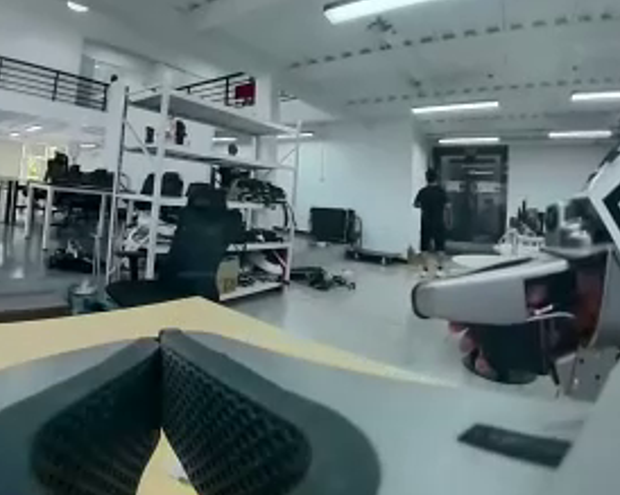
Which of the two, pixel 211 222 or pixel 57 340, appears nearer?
pixel 57 340

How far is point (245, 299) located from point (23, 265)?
2.118m

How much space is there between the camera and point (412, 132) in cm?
567.7

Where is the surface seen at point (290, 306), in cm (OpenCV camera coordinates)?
(-17.4, 57.6, 352.3)

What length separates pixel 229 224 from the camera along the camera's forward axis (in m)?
2.062

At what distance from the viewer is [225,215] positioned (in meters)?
2.101

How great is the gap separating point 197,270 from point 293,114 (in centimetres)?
409.0

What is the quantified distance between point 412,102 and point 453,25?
2270 millimetres

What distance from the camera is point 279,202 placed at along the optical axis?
3.517m

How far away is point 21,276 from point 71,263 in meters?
0.469

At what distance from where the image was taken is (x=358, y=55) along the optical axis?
12.470 feet

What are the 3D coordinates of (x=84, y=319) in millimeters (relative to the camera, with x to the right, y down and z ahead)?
(-518, 203, 713)

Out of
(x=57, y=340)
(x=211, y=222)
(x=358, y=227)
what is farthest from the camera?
(x=358, y=227)

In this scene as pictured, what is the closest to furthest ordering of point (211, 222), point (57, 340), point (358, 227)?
1. point (57, 340)
2. point (211, 222)
3. point (358, 227)

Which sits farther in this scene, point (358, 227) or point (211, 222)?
point (358, 227)

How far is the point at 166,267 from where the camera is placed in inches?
81.14

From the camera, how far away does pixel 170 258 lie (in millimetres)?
2071

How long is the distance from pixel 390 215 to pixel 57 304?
520.0cm

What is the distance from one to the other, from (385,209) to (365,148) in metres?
1.053

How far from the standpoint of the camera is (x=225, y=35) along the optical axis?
3093mm

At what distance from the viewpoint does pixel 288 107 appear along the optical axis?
5319 millimetres

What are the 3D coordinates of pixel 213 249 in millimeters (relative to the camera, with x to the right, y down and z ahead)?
(-555, 24, 2018)
